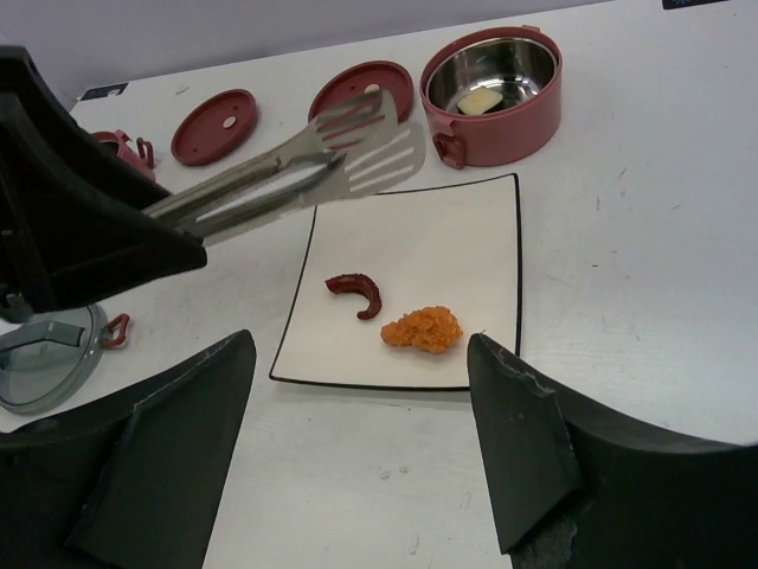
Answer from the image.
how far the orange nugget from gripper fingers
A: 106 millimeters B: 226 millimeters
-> B
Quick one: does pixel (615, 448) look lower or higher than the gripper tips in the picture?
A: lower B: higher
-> A
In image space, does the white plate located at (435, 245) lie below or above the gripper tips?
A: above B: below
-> A
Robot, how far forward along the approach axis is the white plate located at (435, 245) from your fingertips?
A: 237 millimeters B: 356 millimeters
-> A
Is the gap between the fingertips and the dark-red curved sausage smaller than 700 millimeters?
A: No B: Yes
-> B
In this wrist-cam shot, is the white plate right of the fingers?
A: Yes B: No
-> A
